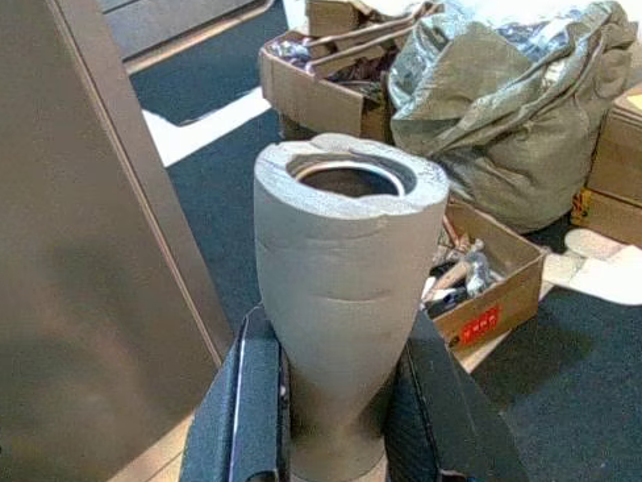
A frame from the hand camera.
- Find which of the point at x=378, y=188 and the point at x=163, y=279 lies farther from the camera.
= point at x=163, y=279
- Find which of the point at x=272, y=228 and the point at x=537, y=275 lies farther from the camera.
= point at x=537, y=275
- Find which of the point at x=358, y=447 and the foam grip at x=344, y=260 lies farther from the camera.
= point at x=358, y=447
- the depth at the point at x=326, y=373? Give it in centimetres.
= 7.8
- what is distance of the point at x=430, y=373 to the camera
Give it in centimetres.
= 8.0
